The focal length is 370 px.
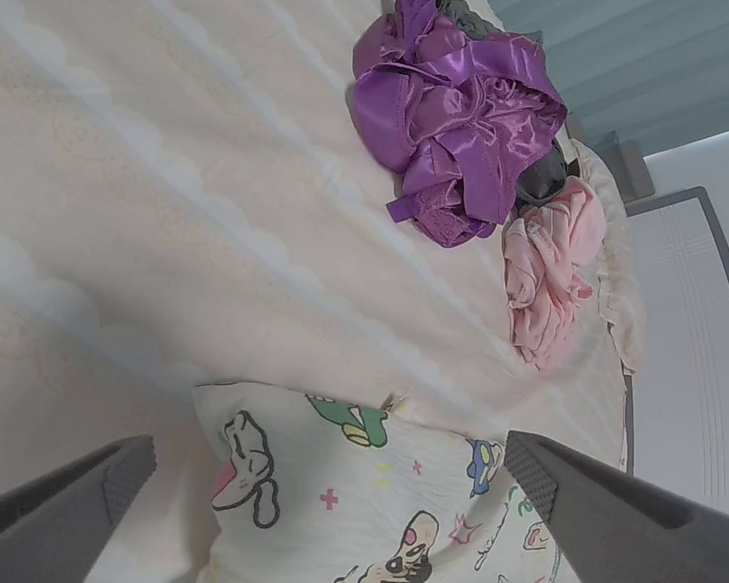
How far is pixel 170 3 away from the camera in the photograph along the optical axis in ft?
0.499

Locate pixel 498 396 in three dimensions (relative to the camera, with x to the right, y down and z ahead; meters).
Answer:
(0.125, 0.098, 0.338)

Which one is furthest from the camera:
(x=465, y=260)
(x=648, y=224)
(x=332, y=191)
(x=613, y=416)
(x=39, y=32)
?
(x=648, y=224)

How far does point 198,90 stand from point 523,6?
1.465 metres

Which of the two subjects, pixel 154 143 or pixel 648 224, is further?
pixel 648 224

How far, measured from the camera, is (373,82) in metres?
0.244

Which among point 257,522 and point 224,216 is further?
point 224,216

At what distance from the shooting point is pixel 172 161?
147 mm

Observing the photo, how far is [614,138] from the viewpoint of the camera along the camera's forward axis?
4.945ft

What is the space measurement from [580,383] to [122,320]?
2.198ft

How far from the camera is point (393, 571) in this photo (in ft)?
0.459

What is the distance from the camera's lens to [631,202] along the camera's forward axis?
1.415 metres

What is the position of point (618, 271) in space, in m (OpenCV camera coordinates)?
(0.692, -0.043, 0.921)

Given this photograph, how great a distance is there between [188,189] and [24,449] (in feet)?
0.402

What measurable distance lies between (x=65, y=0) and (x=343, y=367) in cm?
23.6

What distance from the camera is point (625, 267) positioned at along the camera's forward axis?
92.9 centimetres

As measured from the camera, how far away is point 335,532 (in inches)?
4.67

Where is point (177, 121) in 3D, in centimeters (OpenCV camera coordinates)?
(-8.7, -7.9, 15.1)

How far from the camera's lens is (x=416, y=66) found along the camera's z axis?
0.897ft

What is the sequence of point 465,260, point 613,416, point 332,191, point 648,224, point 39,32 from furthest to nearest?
point 648,224
point 613,416
point 465,260
point 332,191
point 39,32

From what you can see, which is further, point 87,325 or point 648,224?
point 648,224

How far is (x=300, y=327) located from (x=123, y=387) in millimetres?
90

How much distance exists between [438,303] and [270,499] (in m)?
0.212
